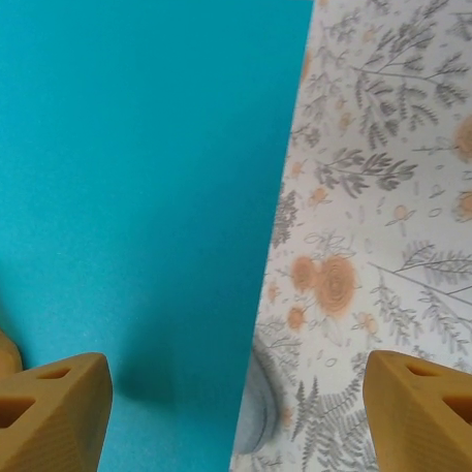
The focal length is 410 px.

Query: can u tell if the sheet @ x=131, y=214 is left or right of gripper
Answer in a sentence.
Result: Relative to the gripper, the sheet @ x=131, y=214 is on the left.
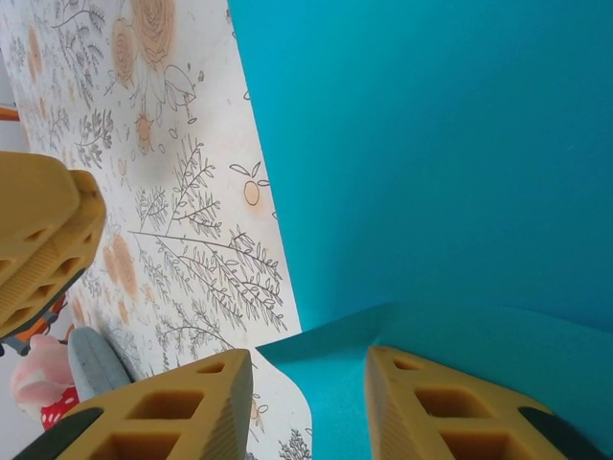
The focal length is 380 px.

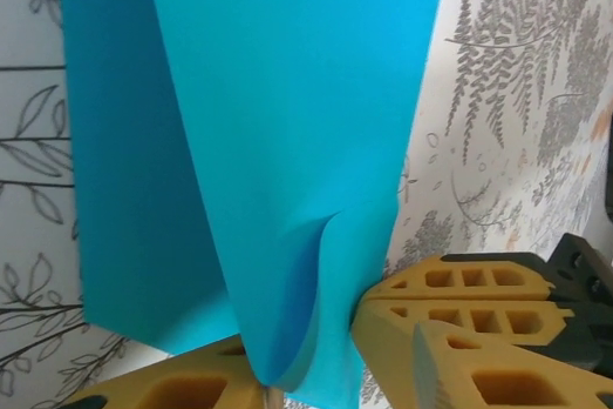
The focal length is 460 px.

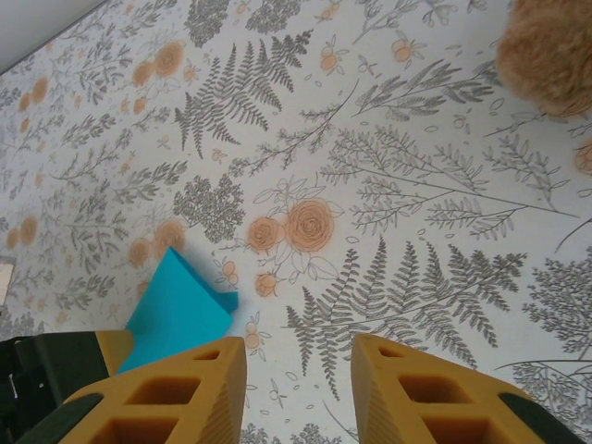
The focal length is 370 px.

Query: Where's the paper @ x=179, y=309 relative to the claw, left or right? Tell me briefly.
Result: The paper @ x=179, y=309 is positioned to the gripper's left.
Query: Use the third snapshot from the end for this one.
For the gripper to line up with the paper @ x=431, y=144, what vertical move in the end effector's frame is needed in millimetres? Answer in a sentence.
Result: Viewed through the wrist-mounted camera, the paper @ x=431, y=144 is displaced vertically from the gripper's boresight by 55 mm up.
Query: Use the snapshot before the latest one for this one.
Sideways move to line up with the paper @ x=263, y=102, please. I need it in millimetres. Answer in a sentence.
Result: I need to move sideways to line up with the paper @ x=263, y=102, and the move is 17 mm left.
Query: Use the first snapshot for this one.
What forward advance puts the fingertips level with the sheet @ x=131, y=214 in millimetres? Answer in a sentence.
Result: The approach depth from the fingertips to the sheet @ x=131, y=214 is about 16 mm.
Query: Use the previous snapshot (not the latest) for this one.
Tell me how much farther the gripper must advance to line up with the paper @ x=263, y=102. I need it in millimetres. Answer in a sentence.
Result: Looking down the gripper's axis, the fingertips are behind the paper @ x=263, y=102 by 19 mm.
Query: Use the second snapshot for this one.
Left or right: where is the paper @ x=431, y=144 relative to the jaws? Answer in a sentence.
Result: Relative to the end effector, the paper @ x=431, y=144 falls on the right.
